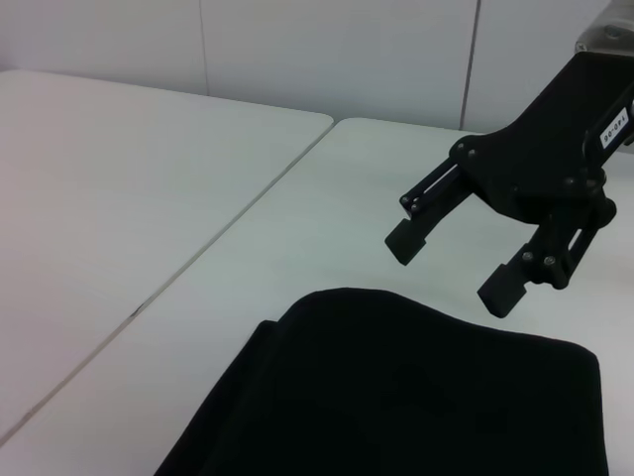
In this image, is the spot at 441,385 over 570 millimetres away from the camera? no
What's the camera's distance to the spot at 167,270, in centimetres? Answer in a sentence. The spot at 167,270 appears at a camera distance of 52.6 centimetres.
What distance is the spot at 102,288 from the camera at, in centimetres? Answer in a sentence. The spot at 102,288 appears at a camera distance of 50.1 centimetres.
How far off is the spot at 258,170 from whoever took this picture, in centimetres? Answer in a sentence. The spot at 258,170 lies at roughly 70.0 centimetres from the camera.
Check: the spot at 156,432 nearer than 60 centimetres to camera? yes
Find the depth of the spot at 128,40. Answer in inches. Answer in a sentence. In camera coordinates, the spot at 128,40 has a depth of 36.6 inches.
